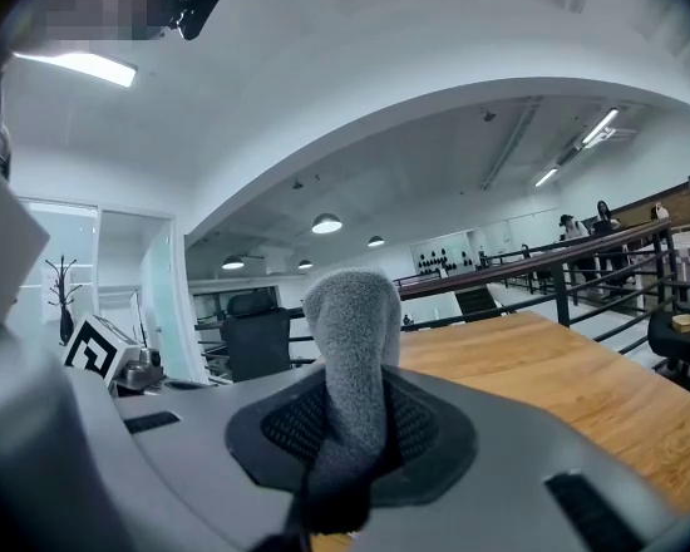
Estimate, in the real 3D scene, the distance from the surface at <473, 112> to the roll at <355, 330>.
~375.3 cm
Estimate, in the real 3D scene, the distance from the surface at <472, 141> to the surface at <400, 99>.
~291.3 cm
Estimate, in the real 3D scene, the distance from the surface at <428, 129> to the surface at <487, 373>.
~349.2 cm
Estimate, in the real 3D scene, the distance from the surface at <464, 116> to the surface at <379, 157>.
~162.0 cm
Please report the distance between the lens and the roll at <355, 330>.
~9.4 cm
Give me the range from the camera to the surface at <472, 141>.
~260.4 cm
